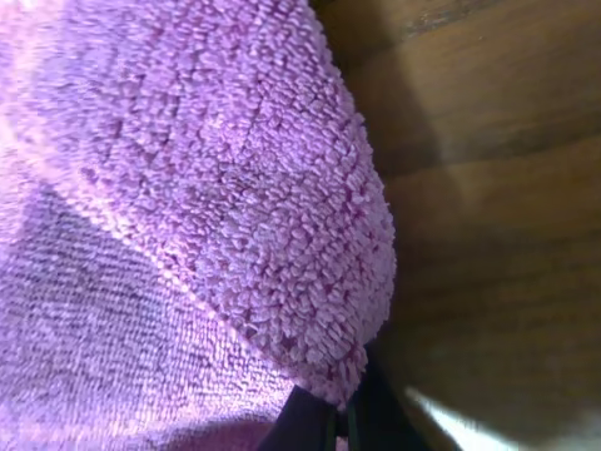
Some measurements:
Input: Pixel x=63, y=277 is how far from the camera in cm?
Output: approx. 12.2 centimetres
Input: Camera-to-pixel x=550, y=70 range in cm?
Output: approx. 7.1 centimetres
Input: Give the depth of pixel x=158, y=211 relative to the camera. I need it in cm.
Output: approx. 9.1 centimetres
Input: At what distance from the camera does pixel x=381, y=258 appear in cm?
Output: approx. 8.4 centimetres
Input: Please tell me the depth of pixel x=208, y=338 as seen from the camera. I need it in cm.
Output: approx. 10.9 centimetres
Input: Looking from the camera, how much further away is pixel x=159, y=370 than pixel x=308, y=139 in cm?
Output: approx. 2.9 centimetres
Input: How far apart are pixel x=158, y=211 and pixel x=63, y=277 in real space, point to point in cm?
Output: approx. 5.1 centimetres
